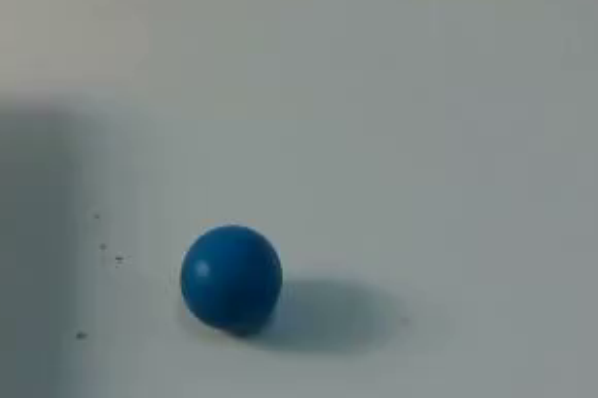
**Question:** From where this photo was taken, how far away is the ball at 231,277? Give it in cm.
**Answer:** Close to 51 cm.

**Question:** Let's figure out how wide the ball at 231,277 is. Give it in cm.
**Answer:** My estimate is 4 cm.

